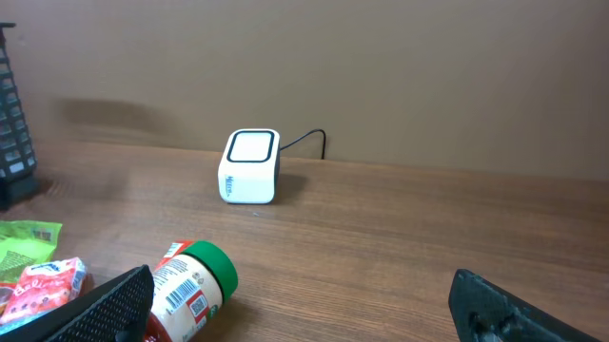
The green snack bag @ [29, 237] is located 43.2 centimeters from the end effector's fingertips.
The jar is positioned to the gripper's left.
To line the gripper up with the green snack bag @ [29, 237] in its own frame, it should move 33.2 centimeters to the left and 15.6 centimeters down.
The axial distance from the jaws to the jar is 13.0 centimeters.
